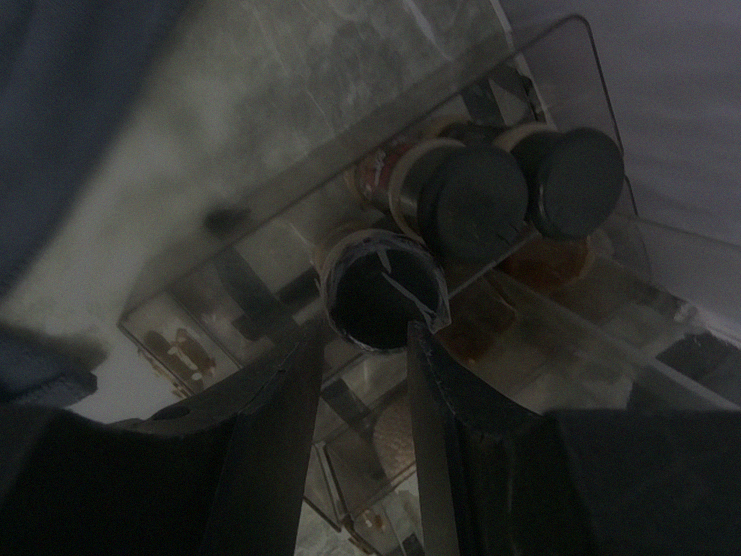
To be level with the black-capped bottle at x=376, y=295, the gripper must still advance 1.3 cm.
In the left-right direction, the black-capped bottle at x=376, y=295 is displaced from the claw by 0.4 cm right.
